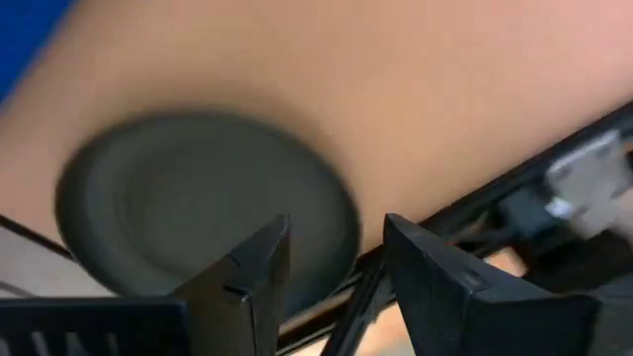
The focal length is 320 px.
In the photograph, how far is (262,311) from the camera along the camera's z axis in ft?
0.22

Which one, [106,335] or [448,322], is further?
[448,322]

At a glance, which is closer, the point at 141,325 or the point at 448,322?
the point at 141,325

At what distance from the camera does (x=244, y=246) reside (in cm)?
7.8

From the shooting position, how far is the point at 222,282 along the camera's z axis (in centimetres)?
6.2

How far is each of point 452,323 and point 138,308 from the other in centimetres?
5.7

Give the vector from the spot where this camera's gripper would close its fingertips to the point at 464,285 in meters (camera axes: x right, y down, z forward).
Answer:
(0.018, 0.002, -0.050)

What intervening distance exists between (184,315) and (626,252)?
0.755 feet

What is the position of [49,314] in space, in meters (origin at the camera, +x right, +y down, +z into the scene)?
(-0.029, 0.015, 0.034)

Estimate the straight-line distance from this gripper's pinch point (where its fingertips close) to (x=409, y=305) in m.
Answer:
0.03

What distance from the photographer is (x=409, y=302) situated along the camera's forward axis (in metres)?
0.08

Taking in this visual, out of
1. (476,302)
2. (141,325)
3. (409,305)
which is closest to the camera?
(141,325)

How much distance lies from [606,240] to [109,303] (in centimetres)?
24.7

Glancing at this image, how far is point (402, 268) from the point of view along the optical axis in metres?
0.09

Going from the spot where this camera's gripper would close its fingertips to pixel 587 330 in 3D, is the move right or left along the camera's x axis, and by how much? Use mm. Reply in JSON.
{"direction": "right", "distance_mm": 20}

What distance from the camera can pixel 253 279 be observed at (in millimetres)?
63

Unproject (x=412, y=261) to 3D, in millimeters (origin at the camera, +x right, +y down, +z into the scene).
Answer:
(25, 21, 80)

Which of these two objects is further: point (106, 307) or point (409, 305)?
point (409, 305)

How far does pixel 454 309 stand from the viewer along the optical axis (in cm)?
6.3

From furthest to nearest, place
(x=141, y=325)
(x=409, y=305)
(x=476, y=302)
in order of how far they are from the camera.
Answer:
(x=409, y=305) > (x=476, y=302) > (x=141, y=325)

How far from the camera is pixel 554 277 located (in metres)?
0.19

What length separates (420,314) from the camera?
3.05 inches

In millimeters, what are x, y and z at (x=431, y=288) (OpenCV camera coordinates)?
(26, 25, 71)
